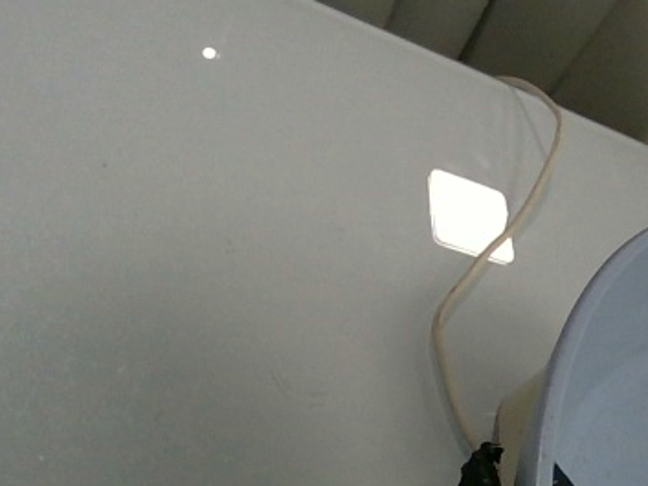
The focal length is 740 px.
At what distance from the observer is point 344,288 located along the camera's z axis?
1.630ft

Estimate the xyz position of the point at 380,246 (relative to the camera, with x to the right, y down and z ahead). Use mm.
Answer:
(42, 3, 537)

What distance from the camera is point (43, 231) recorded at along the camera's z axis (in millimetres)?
432

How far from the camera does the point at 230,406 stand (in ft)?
1.353

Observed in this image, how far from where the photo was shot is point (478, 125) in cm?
69.1

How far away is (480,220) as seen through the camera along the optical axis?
1.980ft

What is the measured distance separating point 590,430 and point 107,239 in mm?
368

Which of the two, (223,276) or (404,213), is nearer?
(223,276)

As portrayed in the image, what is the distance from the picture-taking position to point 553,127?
74.8 centimetres

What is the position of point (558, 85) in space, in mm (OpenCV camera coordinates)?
(295, -199, 908)

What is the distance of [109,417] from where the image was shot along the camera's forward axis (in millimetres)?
381

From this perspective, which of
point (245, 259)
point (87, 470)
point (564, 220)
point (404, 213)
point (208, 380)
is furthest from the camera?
point (564, 220)

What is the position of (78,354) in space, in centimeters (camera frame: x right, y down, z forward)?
(-12.6, 5.8, 39.5)

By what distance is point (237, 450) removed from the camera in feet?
1.304

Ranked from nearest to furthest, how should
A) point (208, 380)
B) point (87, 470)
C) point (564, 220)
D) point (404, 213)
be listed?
point (87, 470)
point (208, 380)
point (404, 213)
point (564, 220)

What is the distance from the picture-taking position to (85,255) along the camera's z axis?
43.5cm

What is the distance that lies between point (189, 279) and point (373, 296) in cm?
12.5

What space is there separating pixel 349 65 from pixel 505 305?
258 millimetres

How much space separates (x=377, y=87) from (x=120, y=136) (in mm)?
249

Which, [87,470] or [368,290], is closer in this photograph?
[87,470]

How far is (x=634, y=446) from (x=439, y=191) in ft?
1.592

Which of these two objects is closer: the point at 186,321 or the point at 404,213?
the point at 186,321
